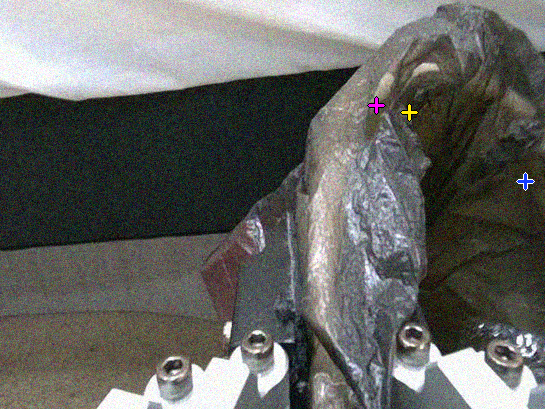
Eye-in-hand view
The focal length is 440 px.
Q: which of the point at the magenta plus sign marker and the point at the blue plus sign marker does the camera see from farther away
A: the point at the blue plus sign marker
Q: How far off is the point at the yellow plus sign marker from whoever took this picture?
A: approx. 15.4 cm
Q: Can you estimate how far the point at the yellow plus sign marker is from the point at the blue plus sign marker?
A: approx. 6.0 cm
